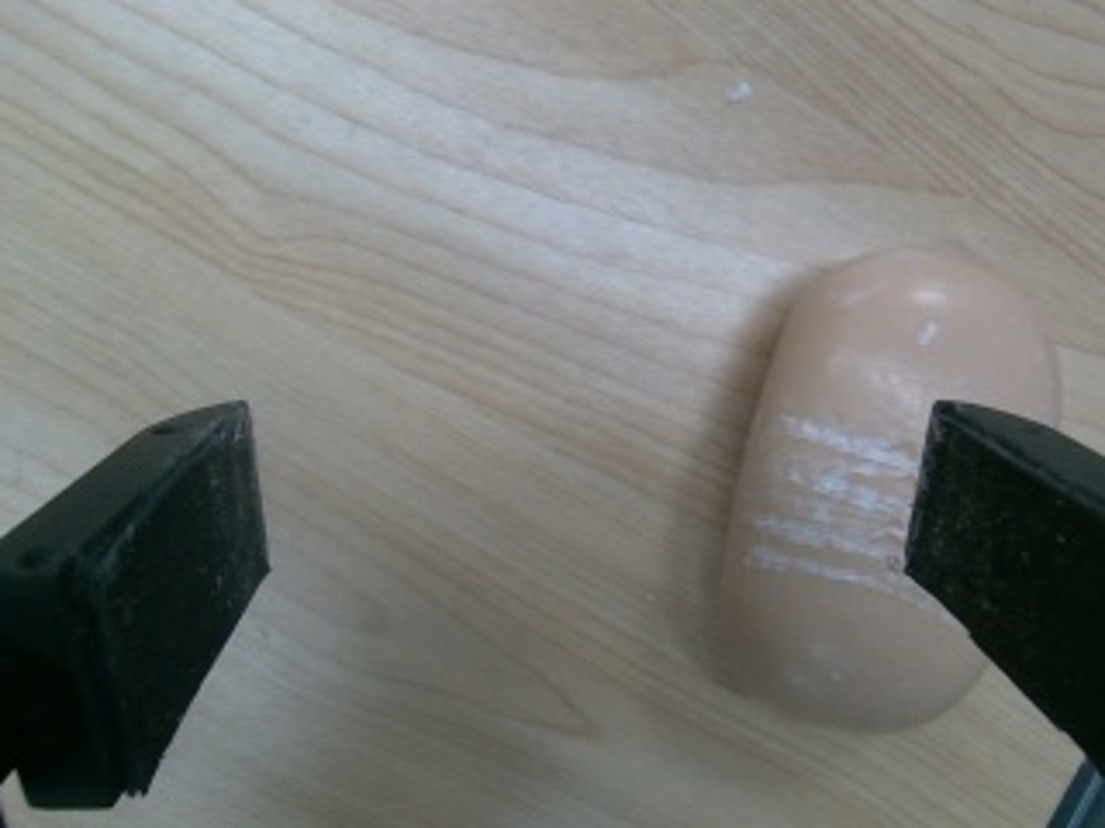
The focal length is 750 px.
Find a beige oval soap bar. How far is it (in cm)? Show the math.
Location: (913, 332)
Edges: (815, 720), (952, 260)
Span in the image = √((952 − 815)² + (720 − 260)²) = 480 px
Actual span ≈ 8.8 cm
Depth = focal length × actual span / span in the image = 750 × 8.8 / 480 = 13.8 cm
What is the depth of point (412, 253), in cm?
14.8
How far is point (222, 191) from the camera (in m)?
0.14
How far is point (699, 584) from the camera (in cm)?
15.6
